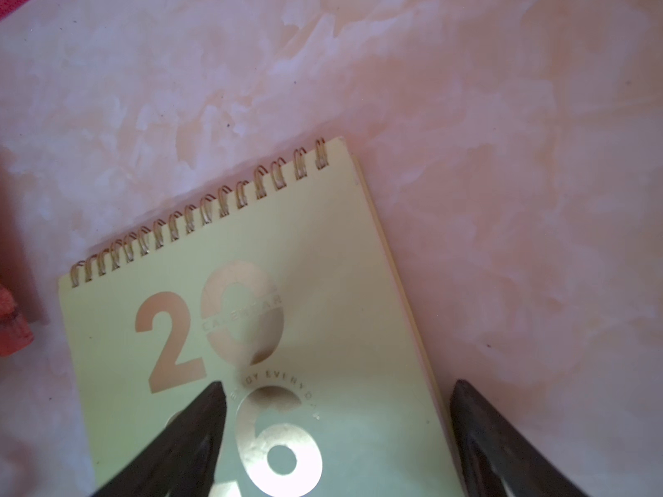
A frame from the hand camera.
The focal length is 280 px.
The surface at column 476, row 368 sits 98 millimetres from the camera.
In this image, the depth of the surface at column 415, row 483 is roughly 90 millimetres.
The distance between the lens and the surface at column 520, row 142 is 94 millimetres.
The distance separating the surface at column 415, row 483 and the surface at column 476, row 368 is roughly 40 millimetres.
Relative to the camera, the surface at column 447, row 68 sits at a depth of 100 millimetres.
